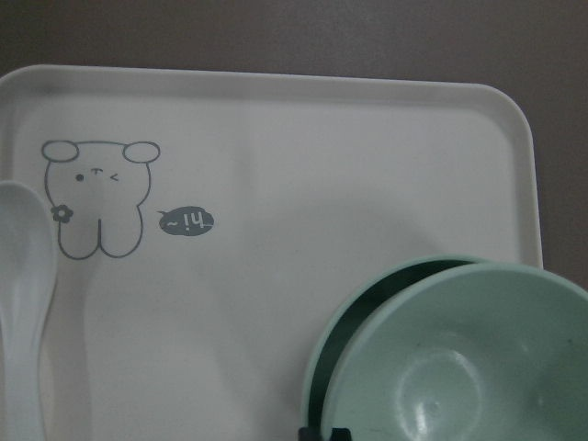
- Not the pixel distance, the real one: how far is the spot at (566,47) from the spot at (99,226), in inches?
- roughly 12.3 in
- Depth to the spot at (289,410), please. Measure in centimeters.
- roughly 22.9 cm
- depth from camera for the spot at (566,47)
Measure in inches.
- roughly 11.1 in
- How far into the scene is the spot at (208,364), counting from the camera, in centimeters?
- roughly 22.5 cm
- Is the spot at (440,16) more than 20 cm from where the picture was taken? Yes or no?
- yes
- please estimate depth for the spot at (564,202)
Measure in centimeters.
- roughly 26.9 cm
